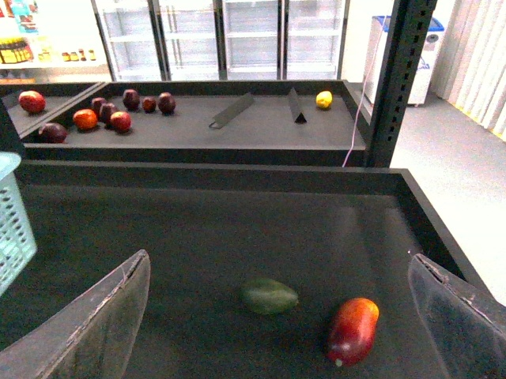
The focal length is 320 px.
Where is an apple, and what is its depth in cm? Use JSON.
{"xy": [32, 102], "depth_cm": 138.2}
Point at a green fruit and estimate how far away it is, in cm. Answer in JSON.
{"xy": [266, 296], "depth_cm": 51.6}
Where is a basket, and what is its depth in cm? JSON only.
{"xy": [18, 248], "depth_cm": 53.8}
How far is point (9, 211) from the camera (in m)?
0.500
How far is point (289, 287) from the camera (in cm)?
57.2
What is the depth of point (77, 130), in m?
1.228
